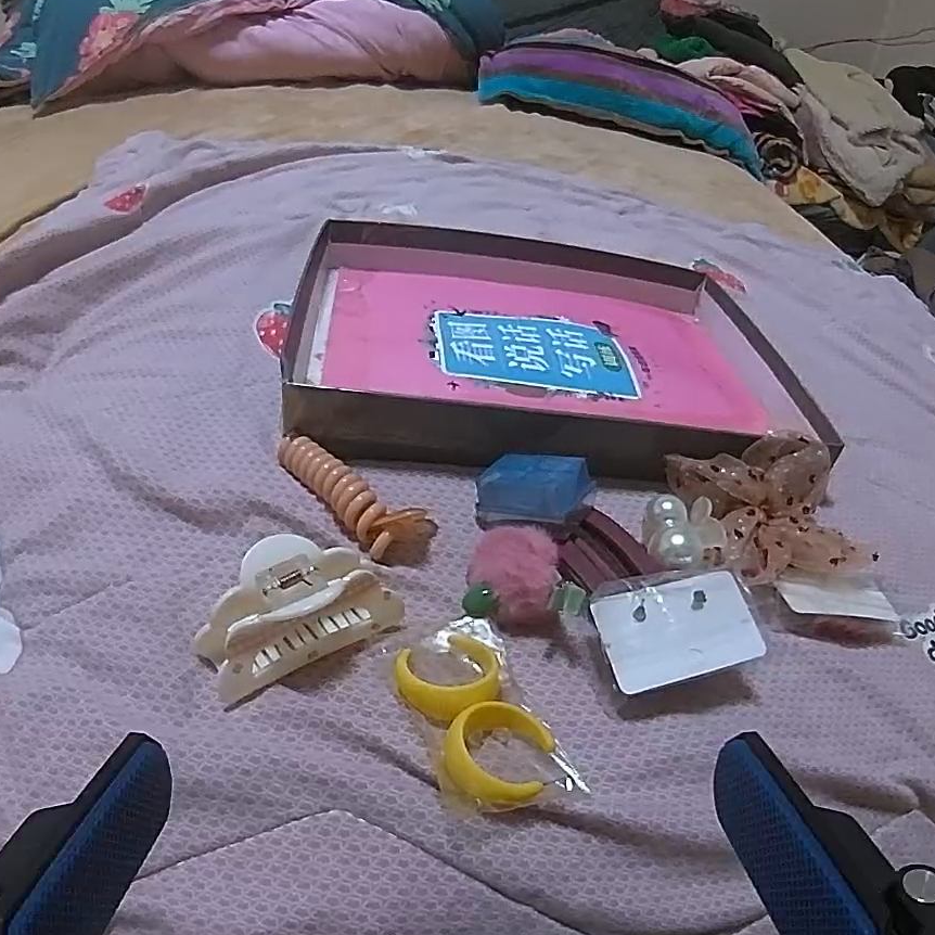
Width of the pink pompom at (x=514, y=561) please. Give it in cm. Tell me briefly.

I'd put it at 3.4 centimeters.

